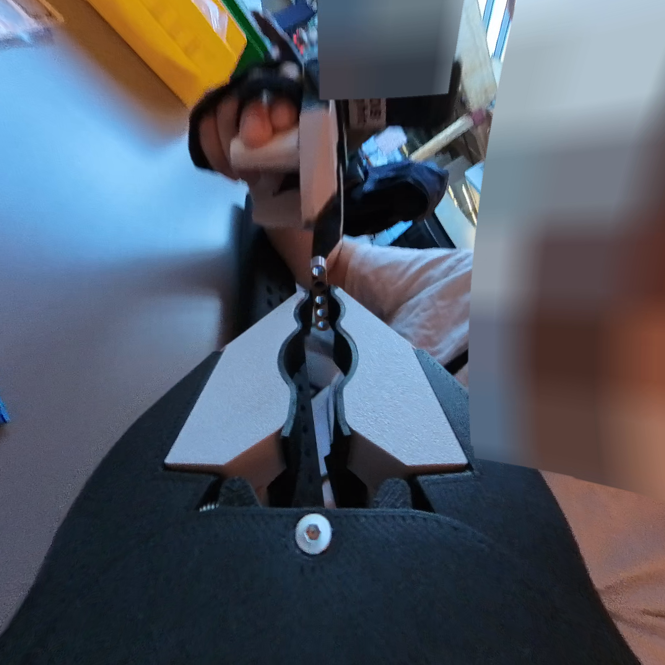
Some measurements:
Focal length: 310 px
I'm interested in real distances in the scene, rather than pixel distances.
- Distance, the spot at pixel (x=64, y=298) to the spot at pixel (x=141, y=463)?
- 17.9 cm
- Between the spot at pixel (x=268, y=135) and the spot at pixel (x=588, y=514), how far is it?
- 35.6 cm
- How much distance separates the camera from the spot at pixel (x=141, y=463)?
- 6.5 cm
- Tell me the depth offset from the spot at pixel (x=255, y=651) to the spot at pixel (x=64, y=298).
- 14.3 cm
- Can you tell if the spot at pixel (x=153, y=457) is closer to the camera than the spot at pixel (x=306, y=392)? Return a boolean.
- true
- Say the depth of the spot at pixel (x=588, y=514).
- 25.4 cm
